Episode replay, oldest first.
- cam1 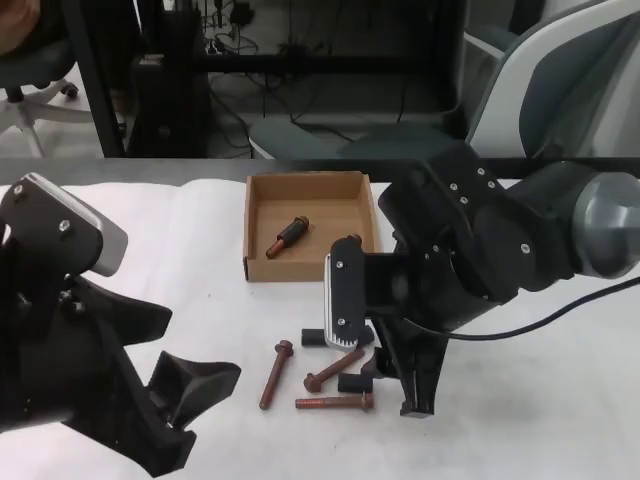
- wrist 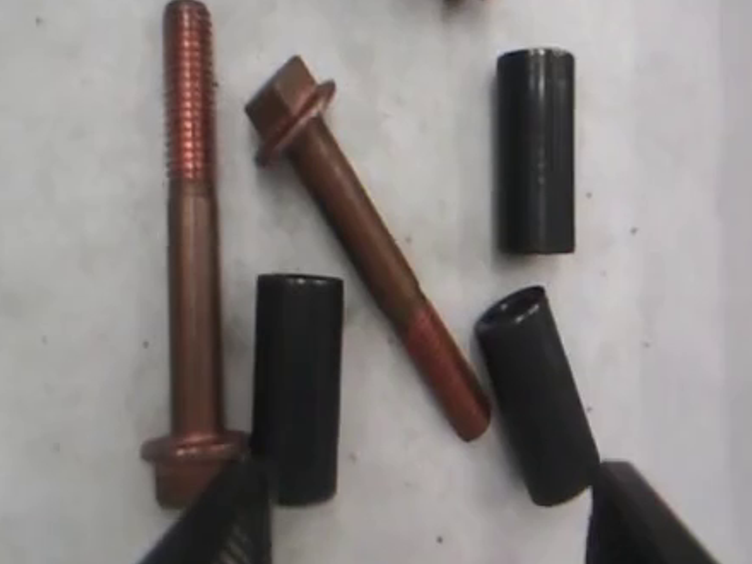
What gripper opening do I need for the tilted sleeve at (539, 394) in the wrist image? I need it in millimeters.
~16 mm
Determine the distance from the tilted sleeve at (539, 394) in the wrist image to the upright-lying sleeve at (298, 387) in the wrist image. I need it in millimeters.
~47 mm
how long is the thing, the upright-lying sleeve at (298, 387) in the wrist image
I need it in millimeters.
~42 mm
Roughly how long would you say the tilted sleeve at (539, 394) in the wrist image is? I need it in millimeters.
~42 mm
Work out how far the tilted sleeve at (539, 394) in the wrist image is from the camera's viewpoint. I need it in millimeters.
~167 mm
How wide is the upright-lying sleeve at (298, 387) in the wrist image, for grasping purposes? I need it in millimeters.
~15 mm
